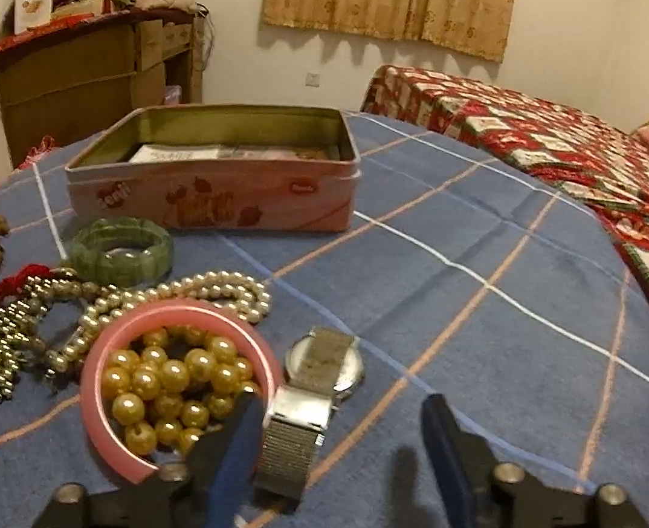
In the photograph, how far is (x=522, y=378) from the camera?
154 millimetres

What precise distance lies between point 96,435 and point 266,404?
64 mm

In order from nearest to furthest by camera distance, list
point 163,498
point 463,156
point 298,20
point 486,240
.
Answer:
1. point 163,498
2. point 486,240
3. point 463,156
4. point 298,20

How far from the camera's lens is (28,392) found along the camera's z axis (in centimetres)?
12.1

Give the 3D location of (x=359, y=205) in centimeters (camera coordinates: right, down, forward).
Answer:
(2.6, -4.5, 27.8)

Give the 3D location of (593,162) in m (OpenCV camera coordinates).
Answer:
(0.469, -0.195, 0.512)

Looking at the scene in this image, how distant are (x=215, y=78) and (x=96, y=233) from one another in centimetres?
226.0

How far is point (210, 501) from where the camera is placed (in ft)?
0.208

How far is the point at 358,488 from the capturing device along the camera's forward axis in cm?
11.1

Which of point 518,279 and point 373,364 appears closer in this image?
point 373,364

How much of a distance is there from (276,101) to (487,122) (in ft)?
6.096

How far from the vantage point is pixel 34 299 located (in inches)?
6.00

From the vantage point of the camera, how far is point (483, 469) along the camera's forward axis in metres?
0.071

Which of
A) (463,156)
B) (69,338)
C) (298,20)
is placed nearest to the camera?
(69,338)

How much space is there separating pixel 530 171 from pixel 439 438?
51.2 cm

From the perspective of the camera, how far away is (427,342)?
171 mm

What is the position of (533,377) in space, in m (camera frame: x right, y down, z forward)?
(0.102, 0.053, 0.154)

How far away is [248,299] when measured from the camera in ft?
0.590

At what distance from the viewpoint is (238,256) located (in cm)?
21.4

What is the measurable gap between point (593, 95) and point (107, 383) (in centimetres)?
333.2

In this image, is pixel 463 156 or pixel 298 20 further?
pixel 298 20

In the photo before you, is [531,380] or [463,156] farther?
[463,156]

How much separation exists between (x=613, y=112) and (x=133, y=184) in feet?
10.327
